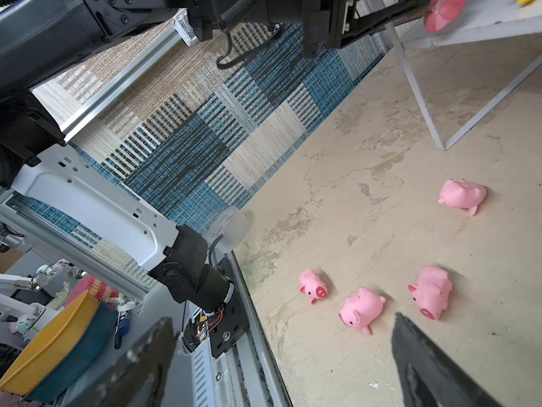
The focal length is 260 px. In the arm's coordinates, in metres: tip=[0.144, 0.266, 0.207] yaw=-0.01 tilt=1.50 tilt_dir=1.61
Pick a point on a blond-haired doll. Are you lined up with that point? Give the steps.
Blond-haired doll: pixel (442, 8)
Going straight down, the gripper lands: below the image
Error right in the image ≈ 0.170 m
Error up in the image ≈ 0.200 m
Image right, in the arm's axes = (cos(yaw), sin(yaw)) = (cos(-0.01), sin(-0.01)) = (1.000, -0.010)
Image up, in the arm's axes = (-sin(yaw), cos(yaw)) = (0.010, 1.000)
Move = error right × image right + error up × image up = 0.170 × (1.000, -0.010) + 0.200 × (0.010, 1.000) = (0.172, 0.198) m
Goal = tip + move = (0.144, 0.266) + (0.172, 0.198) = (0.316, 0.464) m
Distance to move = √(0.172² + 0.198²) = 0.262 m
Lined up (within 0.02 m)? 0.262 ≥ 0.02, so no
